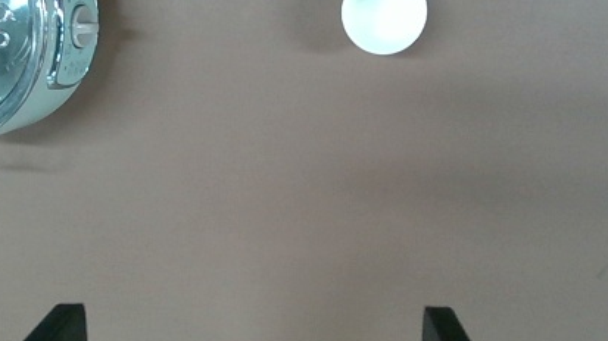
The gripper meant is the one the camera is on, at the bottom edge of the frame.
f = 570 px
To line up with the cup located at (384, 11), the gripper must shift right.
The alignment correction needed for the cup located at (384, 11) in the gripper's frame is 0.097 m to the right and 0.133 m up.
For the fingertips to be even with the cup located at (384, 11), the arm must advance 0.378 m.
